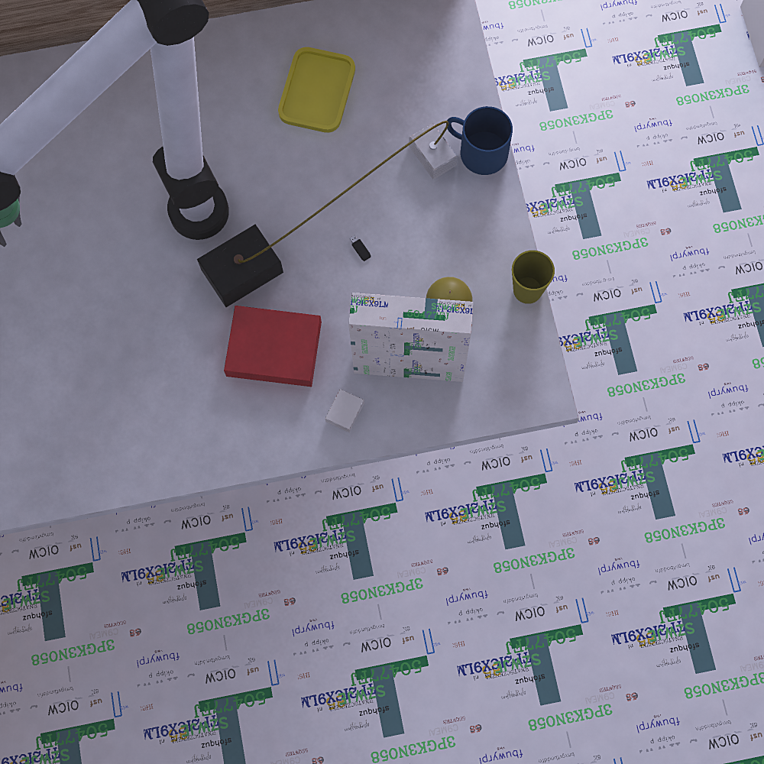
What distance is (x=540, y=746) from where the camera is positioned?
120.26 inches

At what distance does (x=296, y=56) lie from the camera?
2.55m

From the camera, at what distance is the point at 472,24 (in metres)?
2.58

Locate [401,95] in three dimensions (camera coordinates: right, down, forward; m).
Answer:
(0.038, -0.551, 2.541)

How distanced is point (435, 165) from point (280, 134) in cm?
30.8

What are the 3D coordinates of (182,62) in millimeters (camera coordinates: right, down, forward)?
(-293, -469, 1933)

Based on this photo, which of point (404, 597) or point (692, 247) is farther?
point (692, 247)

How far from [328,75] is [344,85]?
0.04m

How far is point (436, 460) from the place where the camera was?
127.86 inches

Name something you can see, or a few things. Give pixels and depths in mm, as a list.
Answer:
- cup [531,275]: 2420 mm
- box [344,410]: 2341 mm

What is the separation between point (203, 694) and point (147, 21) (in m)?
1.78

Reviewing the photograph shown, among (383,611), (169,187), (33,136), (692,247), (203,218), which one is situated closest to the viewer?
(33,136)

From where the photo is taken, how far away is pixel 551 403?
2365 mm

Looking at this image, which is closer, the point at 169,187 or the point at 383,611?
the point at 169,187

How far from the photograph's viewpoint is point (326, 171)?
249.8 centimetres

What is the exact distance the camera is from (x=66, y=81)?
186.6cm

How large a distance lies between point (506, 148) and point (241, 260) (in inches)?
20.90

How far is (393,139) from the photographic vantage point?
2515 mm
